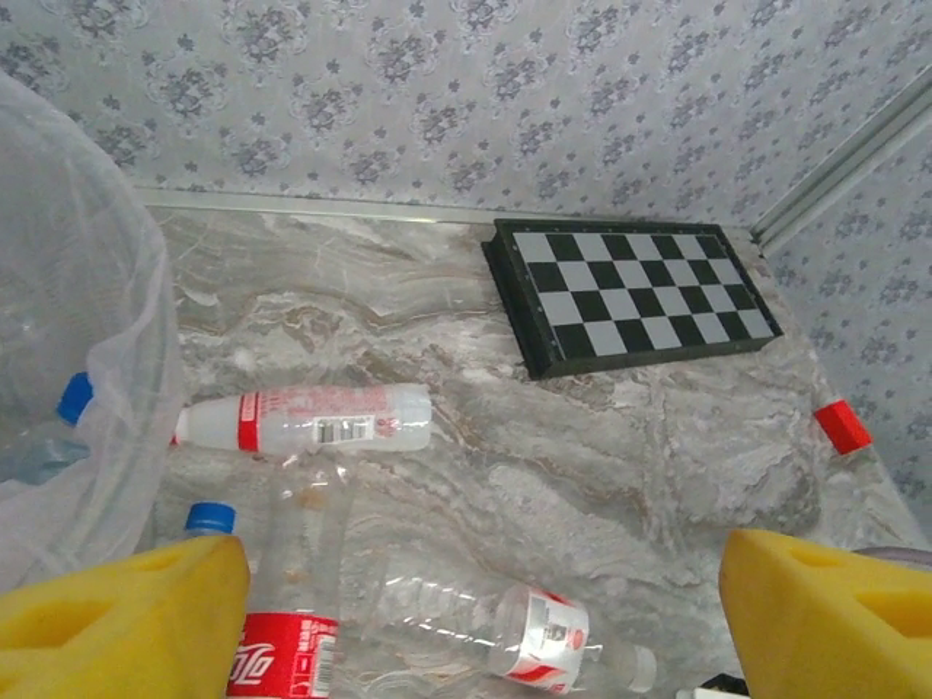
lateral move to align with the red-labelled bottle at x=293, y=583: left 0.135 m
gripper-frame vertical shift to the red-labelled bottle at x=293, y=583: down 0.259 m
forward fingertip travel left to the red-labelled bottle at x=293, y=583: 0.230 m
